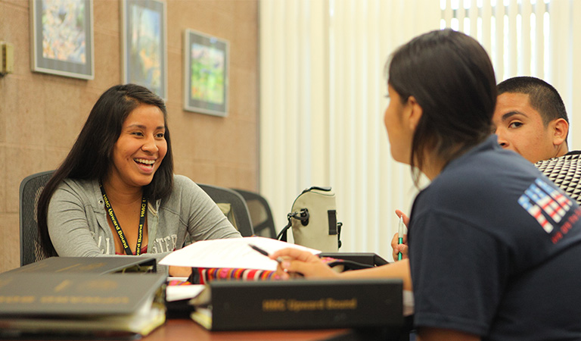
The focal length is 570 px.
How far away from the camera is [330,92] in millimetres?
4574

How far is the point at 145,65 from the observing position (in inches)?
142

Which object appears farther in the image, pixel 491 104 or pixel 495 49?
pixel 495 49

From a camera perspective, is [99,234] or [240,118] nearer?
[99,234]

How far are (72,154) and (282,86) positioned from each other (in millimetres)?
2689

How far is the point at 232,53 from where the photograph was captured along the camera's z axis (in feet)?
14.7

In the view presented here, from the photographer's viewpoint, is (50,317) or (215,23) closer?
(50,317)

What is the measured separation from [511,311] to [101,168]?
1.68 metres

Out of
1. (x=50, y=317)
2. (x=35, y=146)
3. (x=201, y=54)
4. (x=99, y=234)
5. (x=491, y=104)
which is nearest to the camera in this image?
(x=50, y=317)

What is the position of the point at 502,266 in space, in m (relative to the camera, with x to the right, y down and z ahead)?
(0.33, 0.15, 0.89)

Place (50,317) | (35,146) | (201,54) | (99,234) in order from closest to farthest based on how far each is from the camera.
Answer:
(50,317) < (99,234) < (35,146) < (201,54)

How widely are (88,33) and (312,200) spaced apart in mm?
1698

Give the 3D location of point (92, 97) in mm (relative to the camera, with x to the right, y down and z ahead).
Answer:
(-1128, -416, 3270)

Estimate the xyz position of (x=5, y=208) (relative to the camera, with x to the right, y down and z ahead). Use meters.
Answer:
(-1.38, 0.18, 2.79)

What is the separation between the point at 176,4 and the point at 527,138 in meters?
2.68

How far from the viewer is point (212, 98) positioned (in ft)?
13.8

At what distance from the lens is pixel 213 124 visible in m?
4.26

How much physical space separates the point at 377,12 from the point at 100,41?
216 centimetres

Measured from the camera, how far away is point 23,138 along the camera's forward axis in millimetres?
2883

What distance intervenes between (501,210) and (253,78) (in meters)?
3.97

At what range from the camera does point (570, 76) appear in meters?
4.02

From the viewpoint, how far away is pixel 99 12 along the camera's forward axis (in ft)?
10.9

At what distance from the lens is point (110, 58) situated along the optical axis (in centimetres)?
340
